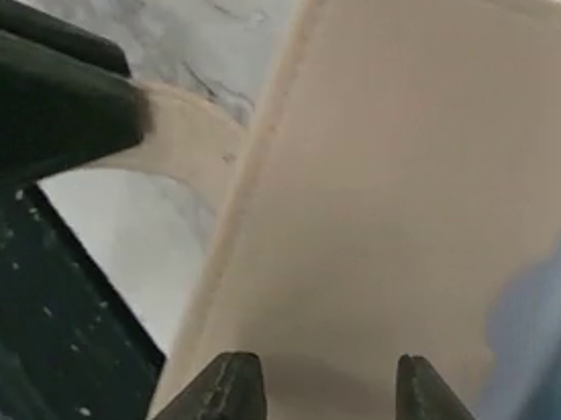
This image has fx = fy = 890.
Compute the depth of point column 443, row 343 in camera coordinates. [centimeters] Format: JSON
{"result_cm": 15.8}
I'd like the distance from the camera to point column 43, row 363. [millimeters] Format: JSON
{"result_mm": 273}
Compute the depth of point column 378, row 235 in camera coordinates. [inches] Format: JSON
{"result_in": 5.7}
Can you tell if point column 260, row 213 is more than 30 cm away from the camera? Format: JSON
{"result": false}
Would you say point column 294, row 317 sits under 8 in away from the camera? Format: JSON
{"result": true}
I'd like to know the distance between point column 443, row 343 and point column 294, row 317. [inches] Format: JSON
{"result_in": 1.1}
